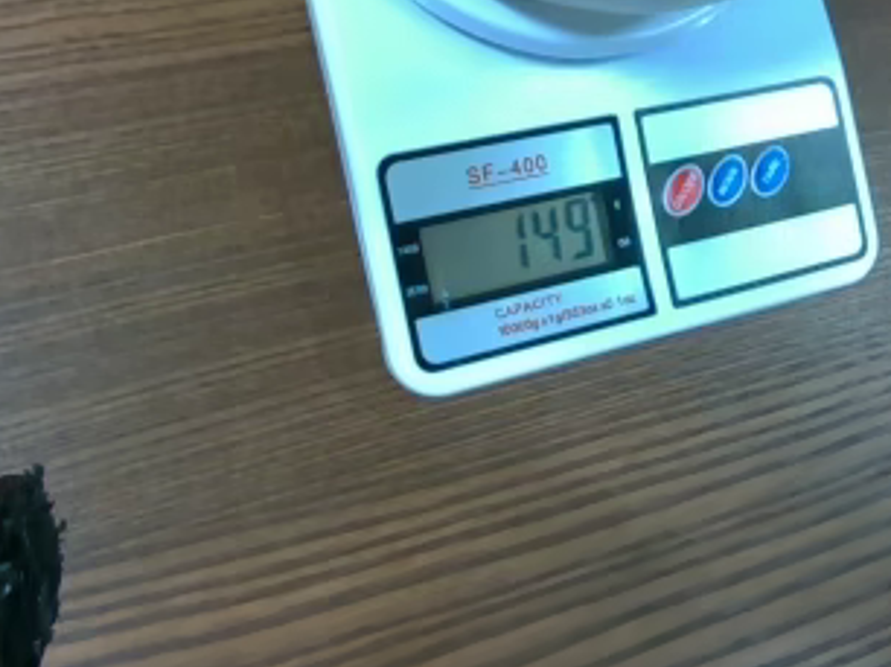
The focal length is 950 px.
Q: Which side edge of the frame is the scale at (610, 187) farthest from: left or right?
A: Left
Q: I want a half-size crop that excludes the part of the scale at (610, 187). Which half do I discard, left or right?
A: Right
